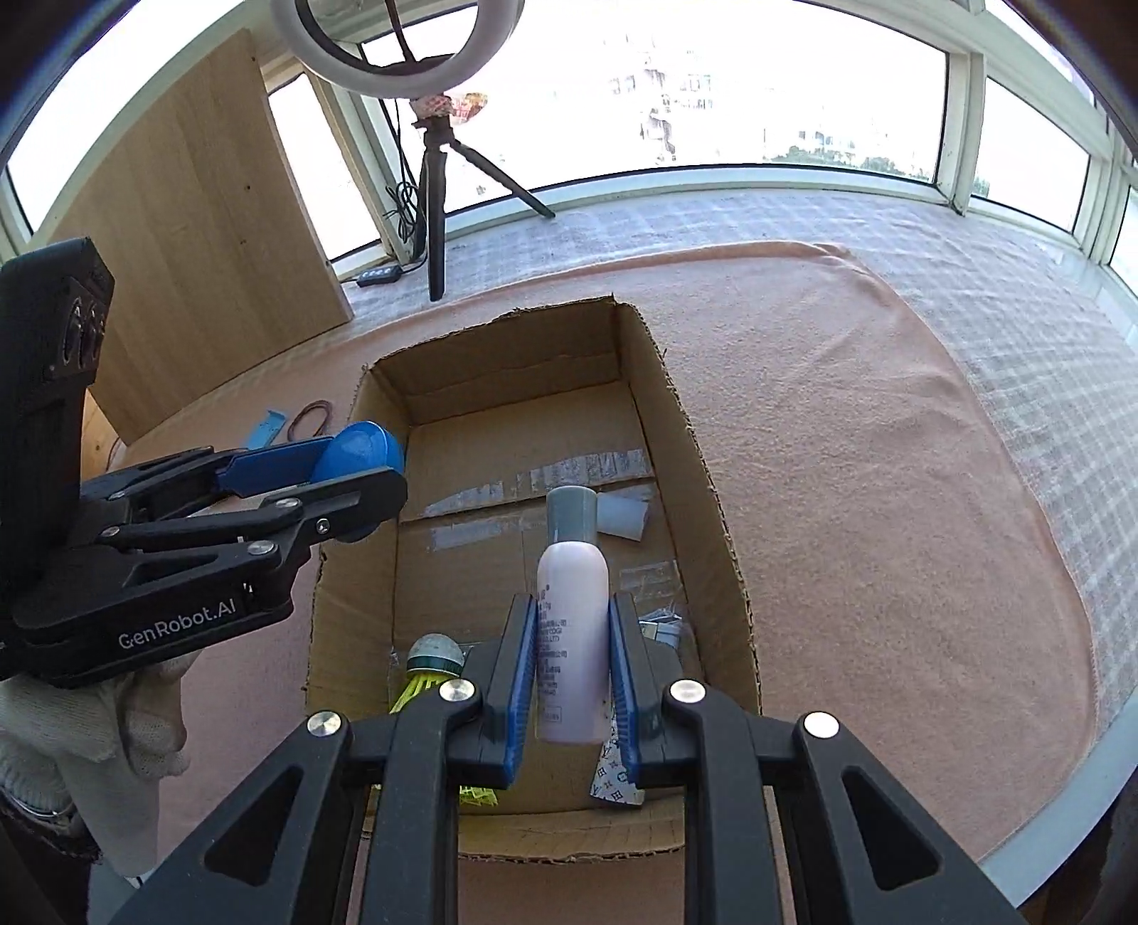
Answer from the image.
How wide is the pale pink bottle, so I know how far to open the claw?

1.9cm.

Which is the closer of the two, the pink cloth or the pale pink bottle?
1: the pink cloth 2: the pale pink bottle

2

